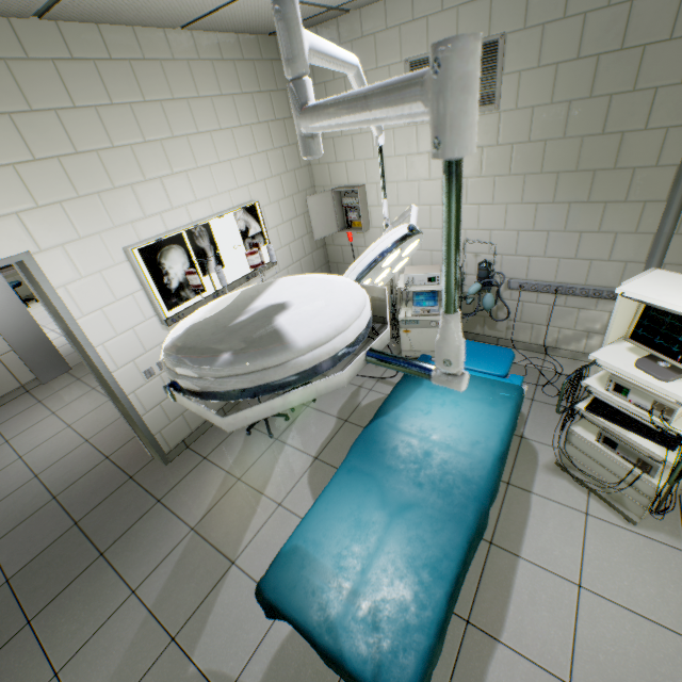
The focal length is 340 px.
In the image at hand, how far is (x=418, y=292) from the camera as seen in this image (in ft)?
11.6

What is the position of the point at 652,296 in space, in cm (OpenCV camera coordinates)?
(160, -23, 175)

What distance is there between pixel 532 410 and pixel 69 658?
3.86 meters

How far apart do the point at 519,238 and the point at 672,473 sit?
7.49 ft

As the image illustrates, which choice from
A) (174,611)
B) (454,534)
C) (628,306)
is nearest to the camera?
(454,534)

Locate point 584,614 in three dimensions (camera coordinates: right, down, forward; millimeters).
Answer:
(1371, 1539, 1920)

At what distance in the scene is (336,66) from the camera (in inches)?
43.3

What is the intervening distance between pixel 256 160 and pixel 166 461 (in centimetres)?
314

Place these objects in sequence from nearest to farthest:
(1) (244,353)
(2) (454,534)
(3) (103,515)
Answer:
(1) (244,353)
(2) (454,534)
(3) (103,515)

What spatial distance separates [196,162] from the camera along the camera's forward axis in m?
2.99

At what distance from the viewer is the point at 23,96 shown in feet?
6.72

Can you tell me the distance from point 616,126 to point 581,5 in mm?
830

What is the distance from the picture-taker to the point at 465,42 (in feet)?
1.32

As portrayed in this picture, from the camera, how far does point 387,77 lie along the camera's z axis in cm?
320

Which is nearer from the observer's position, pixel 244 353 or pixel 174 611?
pixel 244 353

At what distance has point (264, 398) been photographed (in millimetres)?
3918

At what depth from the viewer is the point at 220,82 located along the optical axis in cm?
302

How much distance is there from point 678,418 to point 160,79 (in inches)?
162

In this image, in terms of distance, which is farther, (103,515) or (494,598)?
(103,515)

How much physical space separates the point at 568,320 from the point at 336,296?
344 cm

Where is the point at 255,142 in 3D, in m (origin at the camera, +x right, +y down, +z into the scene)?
(-0.87, -2.01, 3.44)

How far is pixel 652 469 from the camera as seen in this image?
6.59ft

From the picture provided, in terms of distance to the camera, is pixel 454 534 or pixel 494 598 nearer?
pixel 454 534
